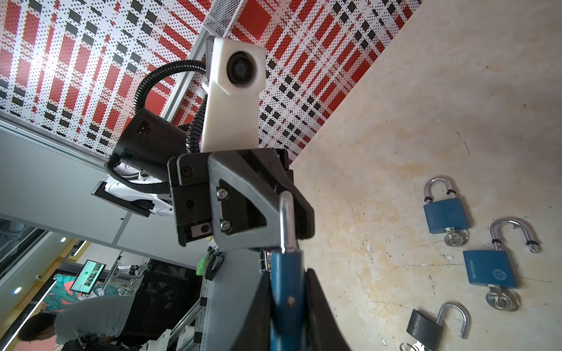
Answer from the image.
1. What's the range from the camera to the blue lock near (285, 273), in cm?
7.4 cm.
2. closer one? the key near (454, 238) / the point at (315, 153)
The key near (454, 238).
3. Depth difference? the point at (492, 204) vs. the point at (218, 236). (in cm)
10.6 cm.
4. Would you say the point at (481, 145) or the point at (446, 325) is farther from the camera?
The point at (481, 145).
5. Given 5 cm, is the point at (260, 189) nearer the camera than that? Write 1 for yes and 0 for no.
0
6. Estimate depth: the point at (376, 328). (in cm)
29.0 cm.
7. Between the blue lock near (285, 273) and the key near (454, 238), how far is it, in cm?
29.2 cm.
